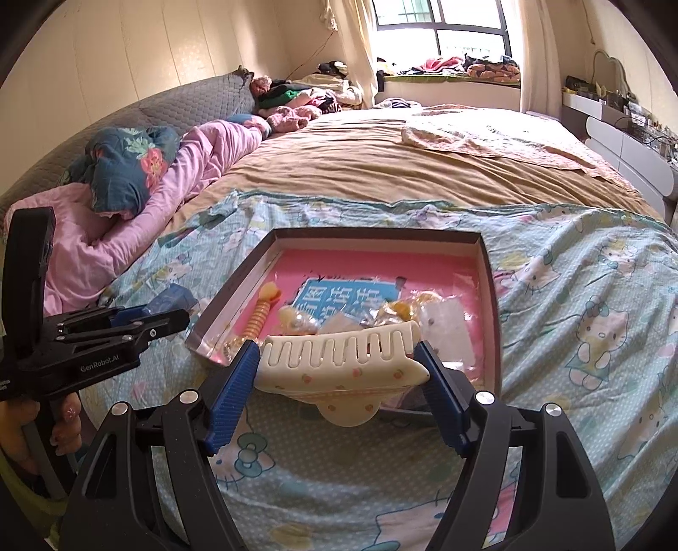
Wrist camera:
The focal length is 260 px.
Which one's nearer, the surface at (370, 241) or the surface at (394, 84)?
A. the surface at (394, 84)
B. the surface at (370, 241)
B
Which one's nearer, the surface at (357, 192) or the surface at (470, 239)?
A. the surface at (470, 239)
B. the surface at (357, 192)
A
Which one's nearer, the surface at (145, 393) or the surface at (500, 182)?
A. the surface at (500, 182)
B. the surface at (145, 393)
B
Say the depth of the surface at (251, 93).
A. 89.5 centimeters
B. 167.2 centimeters
C. 47.9 centimeters
B
Give me the direct distance from the surface at (500, 182) to the surface at (370, 241).
A. 16.6 centimeters
B. 35.0 centimeters
B
